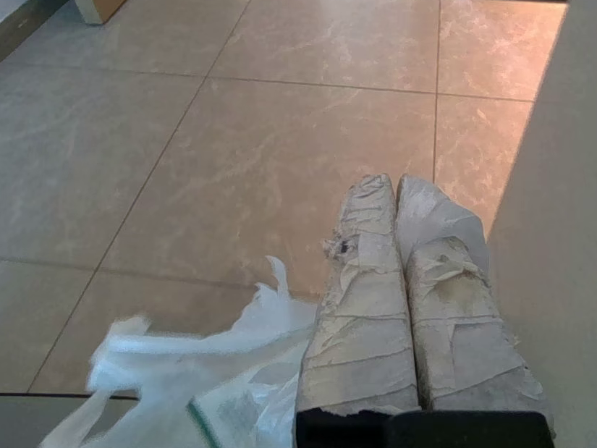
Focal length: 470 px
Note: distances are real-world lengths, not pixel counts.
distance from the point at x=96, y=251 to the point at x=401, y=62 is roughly thirty-six inches
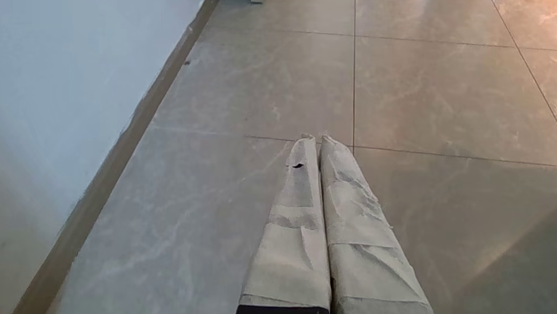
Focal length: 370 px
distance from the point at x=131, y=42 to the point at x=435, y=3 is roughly fifty-four inches
